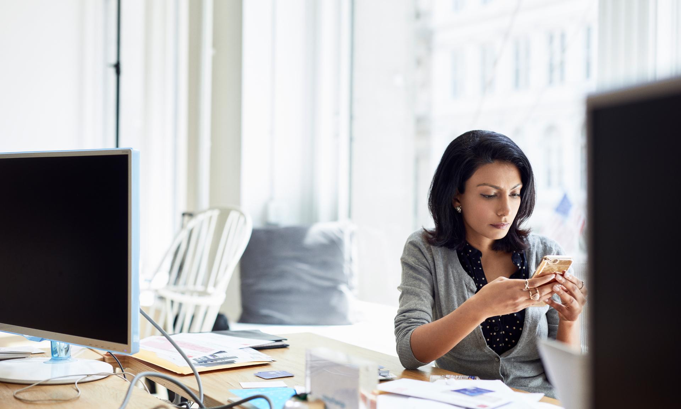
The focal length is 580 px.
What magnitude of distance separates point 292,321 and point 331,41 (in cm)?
151

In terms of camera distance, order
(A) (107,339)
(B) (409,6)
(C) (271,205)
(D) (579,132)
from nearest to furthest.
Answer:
(A) (107,339) < (D) (579,132) < (B) (409,6) < (C) (271,205)

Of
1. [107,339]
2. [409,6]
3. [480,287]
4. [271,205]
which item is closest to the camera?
[107,339]

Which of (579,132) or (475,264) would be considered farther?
(579,132)

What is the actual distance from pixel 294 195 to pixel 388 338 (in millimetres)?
1160

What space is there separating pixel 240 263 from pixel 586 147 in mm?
2410

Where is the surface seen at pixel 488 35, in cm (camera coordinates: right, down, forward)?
(60, -69, 239)

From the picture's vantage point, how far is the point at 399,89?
2703 millimetres

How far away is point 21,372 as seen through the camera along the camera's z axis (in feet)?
3.48

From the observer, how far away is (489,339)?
135 cm

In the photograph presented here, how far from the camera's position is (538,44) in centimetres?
221

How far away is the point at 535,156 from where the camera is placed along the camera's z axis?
2264 mm

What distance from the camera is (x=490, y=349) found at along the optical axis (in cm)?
131

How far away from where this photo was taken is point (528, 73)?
2.26m

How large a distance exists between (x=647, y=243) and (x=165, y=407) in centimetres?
69

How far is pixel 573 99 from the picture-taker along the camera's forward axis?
2.12 metres

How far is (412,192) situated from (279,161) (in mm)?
887

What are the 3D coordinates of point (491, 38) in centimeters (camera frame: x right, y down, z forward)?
(62, -68, 238)

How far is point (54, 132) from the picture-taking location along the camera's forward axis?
331 centimetres

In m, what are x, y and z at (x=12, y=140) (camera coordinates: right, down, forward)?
(-1.75, -0.34, 3.12)

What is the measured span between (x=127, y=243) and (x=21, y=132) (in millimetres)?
2656

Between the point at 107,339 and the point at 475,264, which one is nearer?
the point at 107,339
